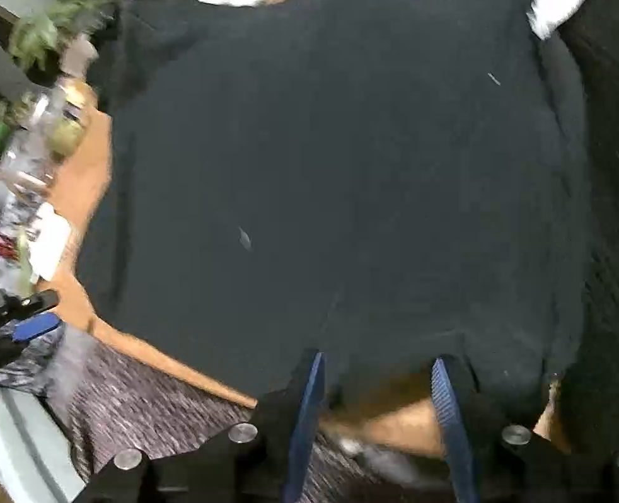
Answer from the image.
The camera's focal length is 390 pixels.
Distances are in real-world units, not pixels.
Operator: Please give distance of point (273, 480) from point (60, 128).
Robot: 0.748 metres
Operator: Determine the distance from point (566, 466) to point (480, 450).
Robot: 0.020 metres
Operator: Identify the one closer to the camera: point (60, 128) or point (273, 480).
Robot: Point (273, 480)
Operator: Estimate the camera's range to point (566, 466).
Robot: 0.056 metres
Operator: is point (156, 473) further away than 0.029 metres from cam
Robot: Yes
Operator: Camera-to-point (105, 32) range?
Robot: 0.493 metres
